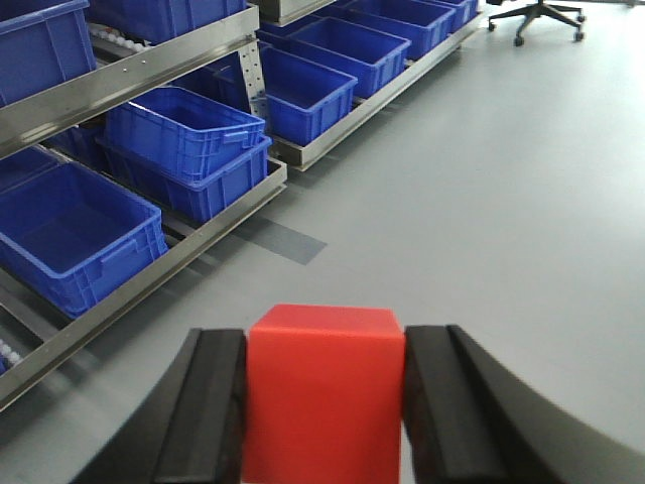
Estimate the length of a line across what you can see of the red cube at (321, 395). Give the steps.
True span: about 3.2 cm
Edge pixels: (249, 393), (401, 399)
Span in the image = sqrt((401 - 249)^2 + (399 - 393)^2) = 152 px
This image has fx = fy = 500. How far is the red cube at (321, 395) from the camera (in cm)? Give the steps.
Distance = focal length * true span / span in the image = 500 * 3.2 / 152 = 10.5 cm
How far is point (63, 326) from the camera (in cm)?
130.9
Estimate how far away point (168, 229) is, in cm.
156.9
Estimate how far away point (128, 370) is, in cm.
143.0
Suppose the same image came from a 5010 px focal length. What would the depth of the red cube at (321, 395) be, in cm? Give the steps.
Distance = focal length * true span / span in the image = 5010 * 3.2 / 152 = 105.5 cm
